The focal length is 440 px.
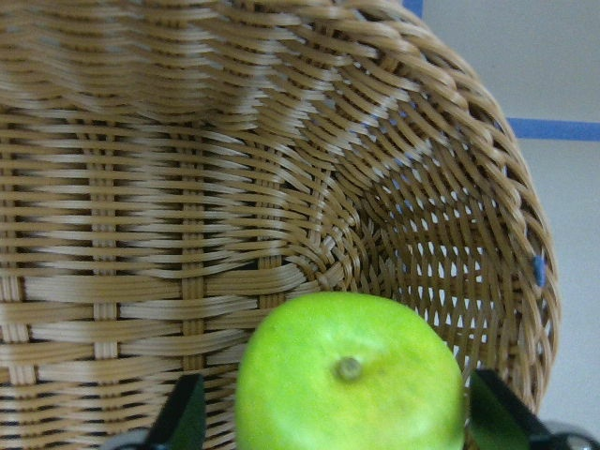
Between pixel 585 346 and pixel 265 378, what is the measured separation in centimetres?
23.2

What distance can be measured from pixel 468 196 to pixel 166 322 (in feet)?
0.44

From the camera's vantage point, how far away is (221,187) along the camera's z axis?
18.4 cm

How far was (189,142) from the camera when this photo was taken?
7.02 inches

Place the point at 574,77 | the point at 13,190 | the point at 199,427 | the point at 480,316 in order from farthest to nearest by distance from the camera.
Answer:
the point at 574,77 > the point at 480,316 > the point at 13,190 > the point at 199,427

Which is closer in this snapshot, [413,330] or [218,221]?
[413,330]

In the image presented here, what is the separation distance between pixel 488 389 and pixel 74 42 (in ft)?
0.54

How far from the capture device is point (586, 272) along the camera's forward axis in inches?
10.39

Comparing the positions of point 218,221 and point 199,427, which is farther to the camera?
point 218,221

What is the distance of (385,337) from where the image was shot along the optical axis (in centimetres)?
14.9

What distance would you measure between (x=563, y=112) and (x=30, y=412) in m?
0.30

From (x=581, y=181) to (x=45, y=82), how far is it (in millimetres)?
272

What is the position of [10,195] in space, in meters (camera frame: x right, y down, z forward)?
(-0.108, -0.011, 0.161)

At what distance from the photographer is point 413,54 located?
13.7 centimetres

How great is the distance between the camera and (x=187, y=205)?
7.10 inches

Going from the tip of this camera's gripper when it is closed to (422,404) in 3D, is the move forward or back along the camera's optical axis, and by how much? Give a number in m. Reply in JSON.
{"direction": "back", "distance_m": 0.025}

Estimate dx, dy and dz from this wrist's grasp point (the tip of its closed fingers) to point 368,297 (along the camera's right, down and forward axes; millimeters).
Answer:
(14, -30, 6)

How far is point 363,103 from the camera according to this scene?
158mm

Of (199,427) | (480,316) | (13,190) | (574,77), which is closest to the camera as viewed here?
(199,427)

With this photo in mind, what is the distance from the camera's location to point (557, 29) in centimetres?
22.9

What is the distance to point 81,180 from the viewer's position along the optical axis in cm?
17.0

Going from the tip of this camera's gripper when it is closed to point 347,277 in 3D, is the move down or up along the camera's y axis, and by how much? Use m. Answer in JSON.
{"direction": "up", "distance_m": 0.033}

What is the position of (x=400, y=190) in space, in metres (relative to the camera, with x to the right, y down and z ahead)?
(0.042, -0.015, 0.188)

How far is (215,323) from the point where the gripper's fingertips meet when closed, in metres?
0.06

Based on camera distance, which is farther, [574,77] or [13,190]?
[574,77]

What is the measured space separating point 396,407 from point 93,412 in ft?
0.42

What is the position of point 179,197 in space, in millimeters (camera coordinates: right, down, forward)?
(-50, -11, 179)
